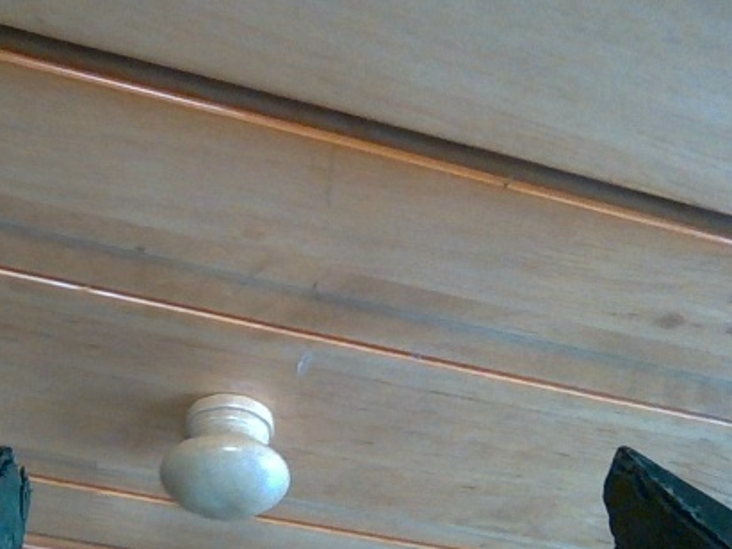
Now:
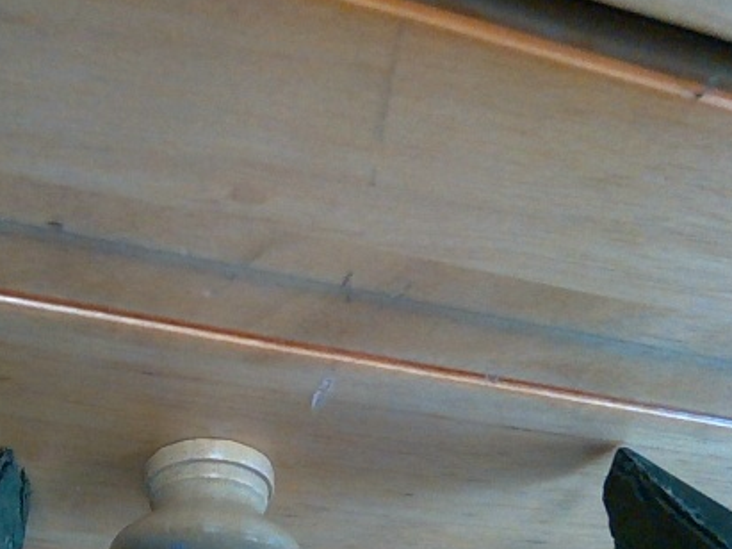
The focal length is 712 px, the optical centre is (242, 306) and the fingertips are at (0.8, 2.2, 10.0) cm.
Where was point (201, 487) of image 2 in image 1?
[223, 425]
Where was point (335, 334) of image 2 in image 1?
[311, 322]
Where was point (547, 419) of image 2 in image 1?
[458, 386]
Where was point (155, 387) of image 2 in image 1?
[195, 355]
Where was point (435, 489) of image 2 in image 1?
[388, 439]
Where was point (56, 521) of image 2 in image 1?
[120, 457]
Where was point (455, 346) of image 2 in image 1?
[389, 332]
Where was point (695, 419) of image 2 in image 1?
[562, 390]
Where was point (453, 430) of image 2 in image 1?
[395, 392]
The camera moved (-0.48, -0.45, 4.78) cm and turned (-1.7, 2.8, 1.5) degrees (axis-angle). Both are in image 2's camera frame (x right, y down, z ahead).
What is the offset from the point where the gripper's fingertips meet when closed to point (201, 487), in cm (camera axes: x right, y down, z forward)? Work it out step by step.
Same point in image 1: (223, 425)
Lens distortion: small
Corrected for the turn = (223, 425) rotated by (1.7, -2.8, -1.5) degrees = (191, 405)
Parallax in y = 405 − 487 = -82 px
Pixels from centre = 405 − 306 = 99 px
Depth = (focal length × move down − pixels from centre × move ahead) / parallax = (712 × (-0.45) − 99 × 4.78) / (-82) = (-320.4 − 473.22) / (-82) = -793.62 / (-82) = 9.7 cm
Right of the camera = (x − centre x) × depth / focal length = (201 − 242) × 9.7 / 712 = -0.6 cm
Down from the camera = (y − centre y) × depth / focal length = (487 − 306) × 9.7 / 712 = 2.5 cm
Offset = (right, down, depth) − fingertips = (-0.6, 2.5, 9.7) − (0.8, 2.2, 10.0) = (-1.4, 0.3, -0.3) cm
Between the fingers? yes
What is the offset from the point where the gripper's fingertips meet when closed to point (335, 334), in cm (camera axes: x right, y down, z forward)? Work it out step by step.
Same point in image 1: (311, 322)
Lens distortion: small
Corrected for the turn = (311, 322) rotated by (1.7, -2.8, -1.5) degrees = (276, 300)
Parallax in x = 276 − 335 = -59 px
Pixels from centre = 276 − 242 = 34 px
Depth = (focal length × move right − pixels from centre × move ahead) / parallax = (712 × (-0.48) − 34 × 4.78) / (-59) = (-341.76 − 162.52) / (-59) = -504.28 / (-59) = 8.5 cm
Right of the camera = (x − centre x) × depth / focal length = (335 − 242) × 8.5 / 712 = 1.1 cm
Down from the camera = (y − centre y) × depth / focal length = (334 − 306) × 8.5 / 712 = 0.3 cm
Offset = (right, down, depth) − fingertips = (1.1, 0.3, 8.5) − (0.8, 2.2, 10.0) = (0.3, -1.9, -1.5) cm
Between the fingers? no
